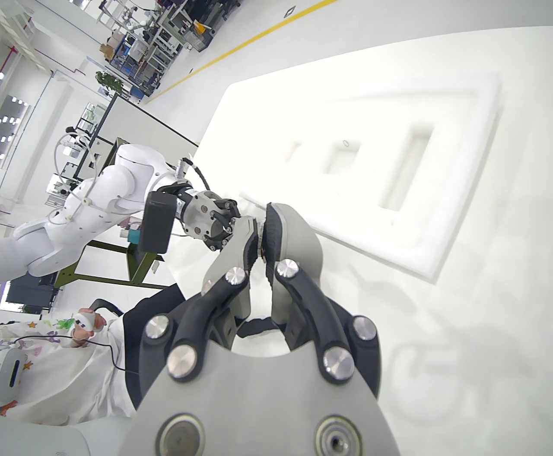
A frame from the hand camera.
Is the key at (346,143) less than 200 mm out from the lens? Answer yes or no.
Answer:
No
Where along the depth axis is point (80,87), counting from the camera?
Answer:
4596 mm
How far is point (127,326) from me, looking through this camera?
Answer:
755 mm
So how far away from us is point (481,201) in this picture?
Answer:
192 mm
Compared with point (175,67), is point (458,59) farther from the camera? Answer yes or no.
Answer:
No
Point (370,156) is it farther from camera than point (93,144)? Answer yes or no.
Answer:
No
